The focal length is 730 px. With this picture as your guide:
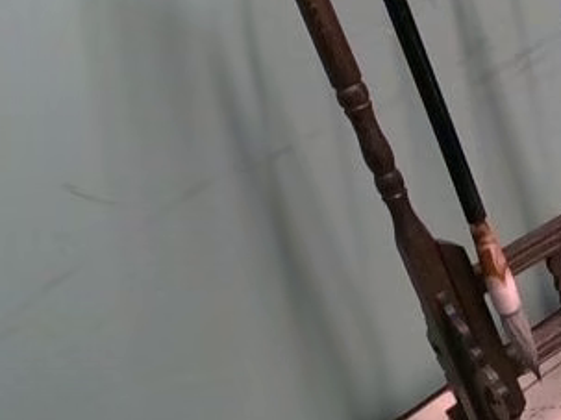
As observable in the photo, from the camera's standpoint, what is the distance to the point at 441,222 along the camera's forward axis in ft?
1.81

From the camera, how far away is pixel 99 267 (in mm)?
505

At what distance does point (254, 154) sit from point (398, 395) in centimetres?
23.0

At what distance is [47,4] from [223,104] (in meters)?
0.13

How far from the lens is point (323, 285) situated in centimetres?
55.3

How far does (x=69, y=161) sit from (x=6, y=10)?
0.333ft

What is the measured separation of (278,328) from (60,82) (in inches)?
9.10

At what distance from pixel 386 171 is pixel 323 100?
0.502 ft

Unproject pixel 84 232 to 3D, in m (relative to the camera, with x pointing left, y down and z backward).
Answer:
(0.127, 0.013, -0.497)

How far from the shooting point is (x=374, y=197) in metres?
0.55

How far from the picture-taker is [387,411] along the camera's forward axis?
592 mm

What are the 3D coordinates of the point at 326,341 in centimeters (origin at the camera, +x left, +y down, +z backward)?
(-3.6, 9.8, -56.3)

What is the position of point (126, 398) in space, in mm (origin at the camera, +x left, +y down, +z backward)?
(104, 128, -531)

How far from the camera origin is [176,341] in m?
0.53

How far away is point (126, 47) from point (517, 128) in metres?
0.30

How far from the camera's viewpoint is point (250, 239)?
1.735ft

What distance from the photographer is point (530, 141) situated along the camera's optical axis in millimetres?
569

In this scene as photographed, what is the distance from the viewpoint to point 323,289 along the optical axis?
1.815 ft
